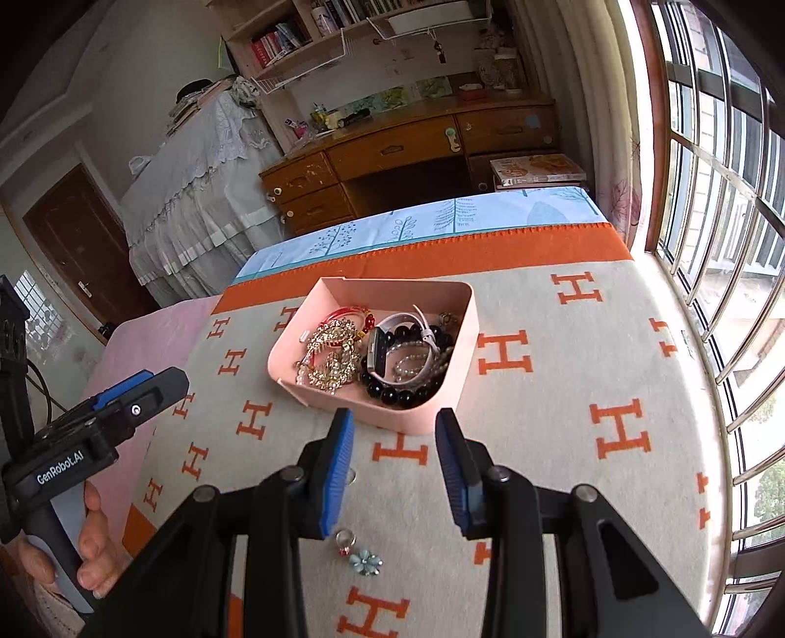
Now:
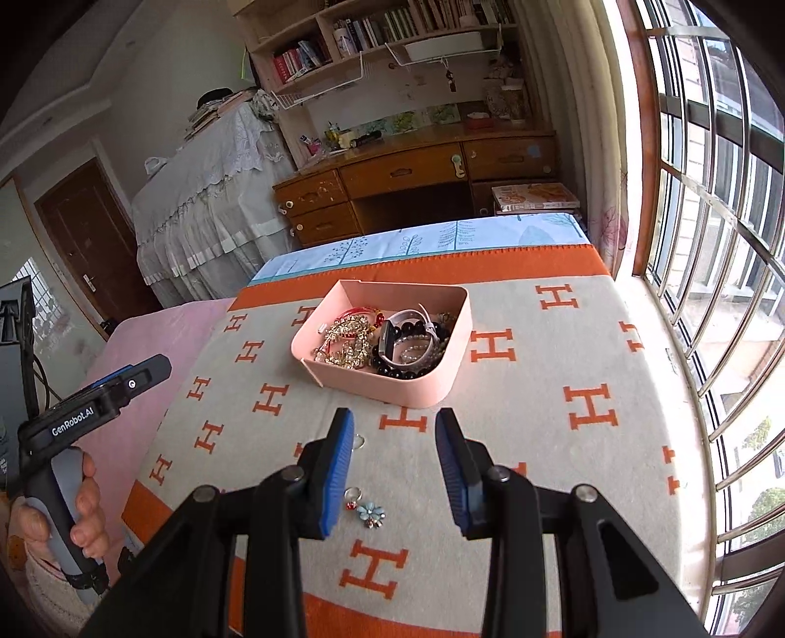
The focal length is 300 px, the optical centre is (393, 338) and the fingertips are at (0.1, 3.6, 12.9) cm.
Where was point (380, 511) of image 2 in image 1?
[376, 560]
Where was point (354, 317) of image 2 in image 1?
[339, 322]
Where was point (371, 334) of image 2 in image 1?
[360, 342]
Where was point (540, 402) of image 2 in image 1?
[562, 424]
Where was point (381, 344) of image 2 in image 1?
[370, 358]
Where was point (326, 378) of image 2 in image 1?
[310, 398]
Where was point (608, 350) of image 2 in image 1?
[638, 355]
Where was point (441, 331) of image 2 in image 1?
[441, 336]
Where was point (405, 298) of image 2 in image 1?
[398, 296]
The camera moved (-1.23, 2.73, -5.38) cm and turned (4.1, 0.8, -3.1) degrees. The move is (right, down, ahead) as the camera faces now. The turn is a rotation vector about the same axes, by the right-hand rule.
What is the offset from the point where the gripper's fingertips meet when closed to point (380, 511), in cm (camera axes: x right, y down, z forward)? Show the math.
Match in image 1: (376, 560)
Lens distortion: too large to triangulate
Depth by eye ≈ 20.8 cm
Right of the camera ≈ -1.1 cm
Down from the camera ≈ 13.6 cm
From the fingertips = (right, down, depth) - fingertips = (-1.1, 13.6, 20.8) - (0.1, 3.6, 12.9) = (-1.2, 10.0, 7.9) cm
Between the fingers? no
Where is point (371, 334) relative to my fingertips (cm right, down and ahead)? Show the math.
Match in image 1: (360, 342)
Lens distortion: small
With the camera's turn undone = (360, 342) rotated by (-4.1, -0.8, 3.1) degrees = (355, 362)
Parallax in y = 362 - 334 = 28 px
Pixels from centre = 362 - 338 = 24 px
Depth = (focal length * move down - pixels from centre * move ahead) / parallax = (300 * 2.73 - 24 * (-5.38)) / 28 = (819 - (-129.12)) / 28 = 948.12 / 28 = 33.9 cm
Right of the camera ≈ -2.5 cm
Down from the camera ≈ -0.3 cm
From the fingertips = (right, down, depth) - fingertips = (-2.5, -0.3, 33.9) - (0.1, 3.6, 12.9) = (-2.6, -3.9, 21.0) cm
Between the fingers? no
